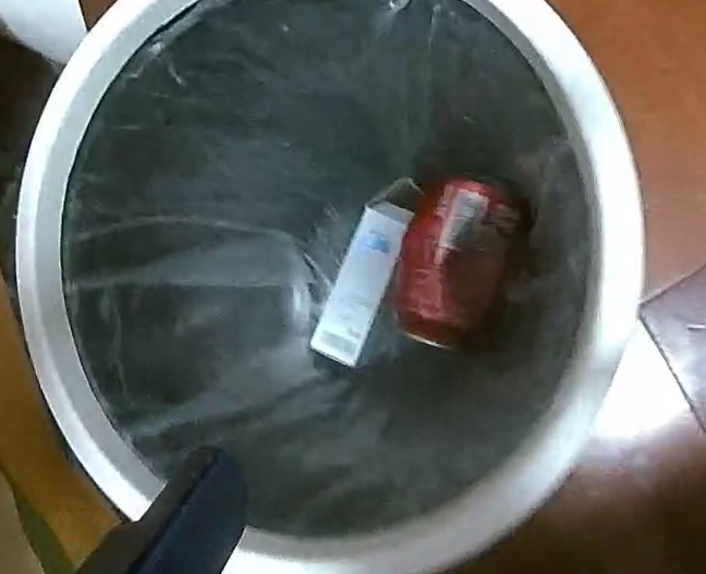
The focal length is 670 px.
Which is the more distant of point x=168, y=200 and point x=483, y=496? -> point x=168, y=200
In this picture, how far from the camera is point x=650, y=82? [cm] -> 44.5
So how far away from us is point x=287, y=10 in this picture? [cm] -> 27.0
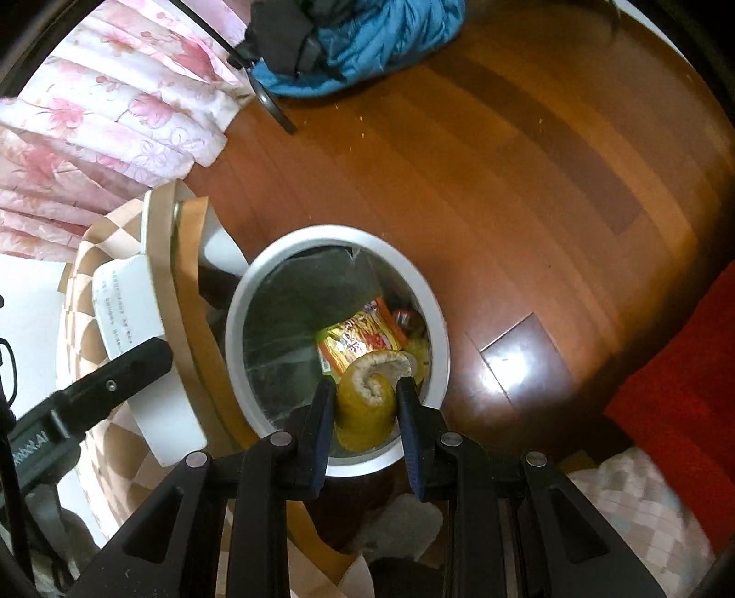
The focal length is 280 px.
Which is the more distant of point x=473, y=368 and point x=243, y=121? -> point x=243, y=121
In this picture, how far from the camera is point x=335, y=368? [cm] -> 39.5
So how far away from us is point x=253, y=368 in this picture? [cm] -> 32.2
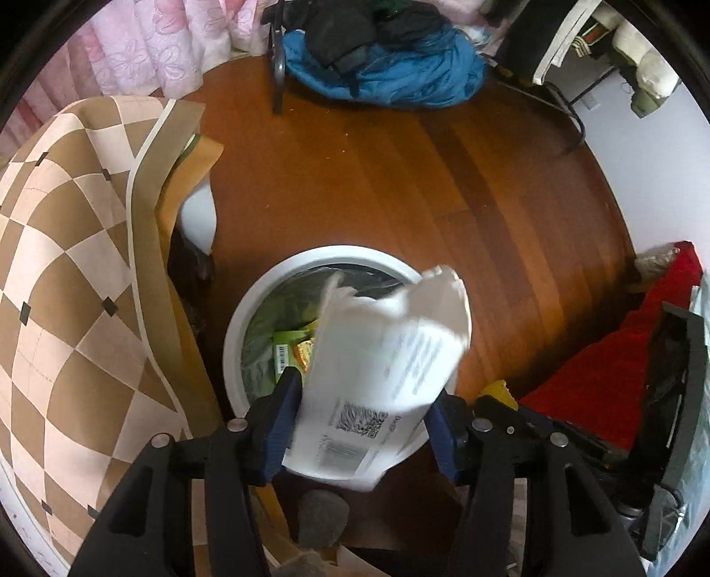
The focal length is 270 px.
Which is the more distant of point x=208, y=315 and point x=396, y=346? -> point x=208, y=315
In this picture, how far from the camera is point x=234, y=237? [cm] -> 52.2
So how far away from us is point x=441, y=216 in this picture? [cm] -> 63.7
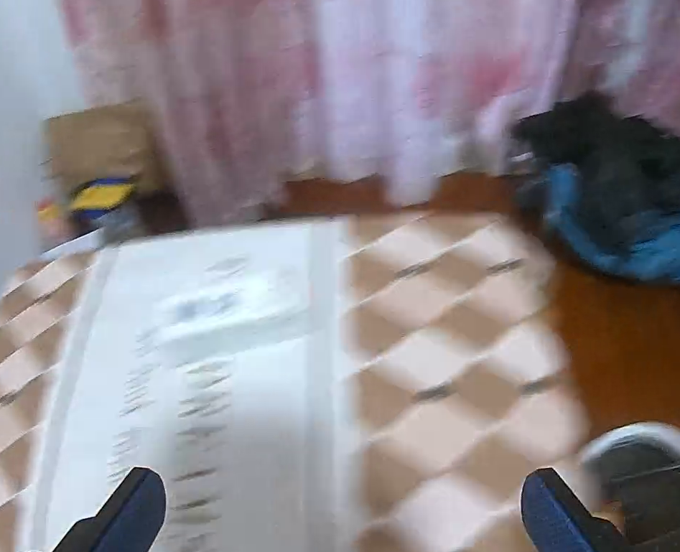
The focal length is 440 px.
Which is the more distant of point x=80, y=176 and point x=240, y=515? -> point x=80, y=176
In this picture, how far from the camera is point x=598, y=179? [cm] -> 79.0
So how far away from us is point x=529, y=25 in this picture? [cm] -> 83.3
